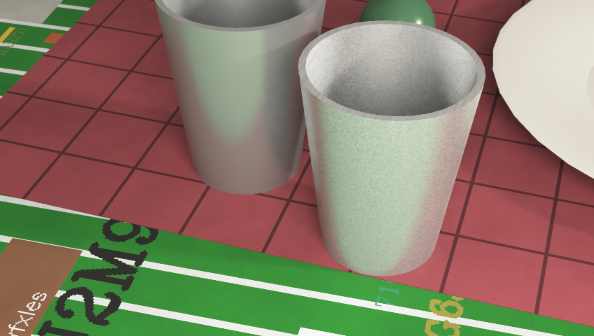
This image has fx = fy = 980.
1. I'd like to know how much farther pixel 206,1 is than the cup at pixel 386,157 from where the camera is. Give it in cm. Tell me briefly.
Roughly 9.0 centimetres farther from the camera.
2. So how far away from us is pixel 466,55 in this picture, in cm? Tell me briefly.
Roughly 39.5 centimetres from the viewpoint.
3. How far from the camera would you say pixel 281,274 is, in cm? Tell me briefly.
42.1 centimetres or so.
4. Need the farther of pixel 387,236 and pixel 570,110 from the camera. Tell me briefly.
Pixel 570,110.
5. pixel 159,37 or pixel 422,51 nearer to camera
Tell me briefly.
The nearer one is pixel 422,51.
